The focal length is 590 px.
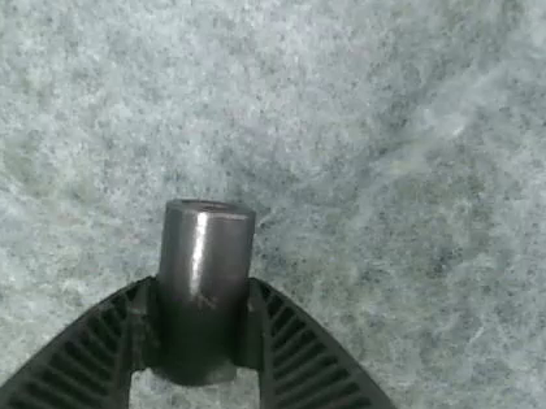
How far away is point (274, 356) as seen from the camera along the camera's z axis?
0.106 meters

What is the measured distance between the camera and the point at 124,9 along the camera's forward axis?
136 mm

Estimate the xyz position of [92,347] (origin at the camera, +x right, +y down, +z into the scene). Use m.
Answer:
(-0.032, 0.026, 0.104)

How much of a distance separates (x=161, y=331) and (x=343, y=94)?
2.84 inches

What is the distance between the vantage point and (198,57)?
14.0cm

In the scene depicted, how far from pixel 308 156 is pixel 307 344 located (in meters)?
0.051

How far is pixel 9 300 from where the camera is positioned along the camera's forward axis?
0.432 feet

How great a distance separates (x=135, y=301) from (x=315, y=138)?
0.197 ft

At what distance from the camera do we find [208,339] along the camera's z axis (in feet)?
0.391

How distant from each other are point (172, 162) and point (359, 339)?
64 millimetres

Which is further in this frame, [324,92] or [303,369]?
[324,92]

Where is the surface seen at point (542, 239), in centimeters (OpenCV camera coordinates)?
(6.9, 0.9, 15.9)

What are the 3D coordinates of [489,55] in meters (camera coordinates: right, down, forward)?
(0.054, -0.038, 0.155)

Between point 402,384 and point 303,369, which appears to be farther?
point 402,384

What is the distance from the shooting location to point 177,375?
0.120m

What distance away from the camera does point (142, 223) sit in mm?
138

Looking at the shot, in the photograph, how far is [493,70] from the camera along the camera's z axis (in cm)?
15.5

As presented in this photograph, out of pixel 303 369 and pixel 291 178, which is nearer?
pixel 303 369

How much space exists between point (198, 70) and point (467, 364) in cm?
10.0

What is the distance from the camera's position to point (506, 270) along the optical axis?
0.516 ft

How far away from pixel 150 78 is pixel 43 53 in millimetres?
25
